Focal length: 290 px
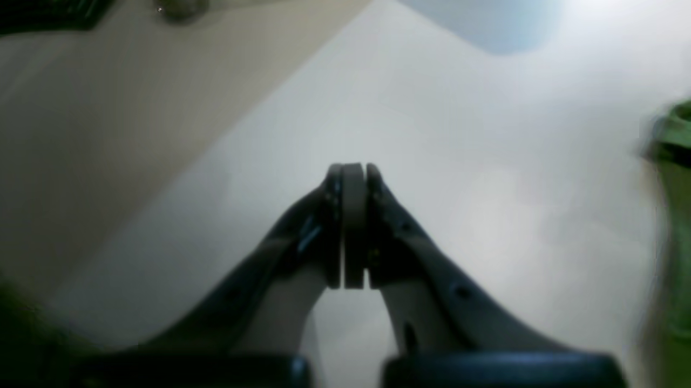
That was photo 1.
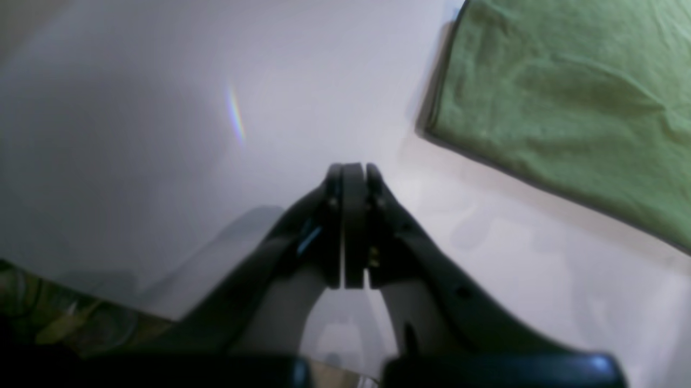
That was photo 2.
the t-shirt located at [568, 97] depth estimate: 22 cm
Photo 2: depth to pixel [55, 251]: 16 cm
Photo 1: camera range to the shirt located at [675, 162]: 20 cm
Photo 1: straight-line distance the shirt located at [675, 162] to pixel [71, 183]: 52 cm
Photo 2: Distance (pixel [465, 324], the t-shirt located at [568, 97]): 24 cm
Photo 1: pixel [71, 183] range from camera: 30 cm
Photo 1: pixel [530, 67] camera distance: 25 cm
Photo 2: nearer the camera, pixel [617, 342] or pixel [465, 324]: pixel [465, 324]
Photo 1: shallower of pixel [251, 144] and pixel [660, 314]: pixel [660, 314]
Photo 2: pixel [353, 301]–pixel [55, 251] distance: 17 cm
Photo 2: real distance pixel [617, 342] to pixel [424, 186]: 17 cm
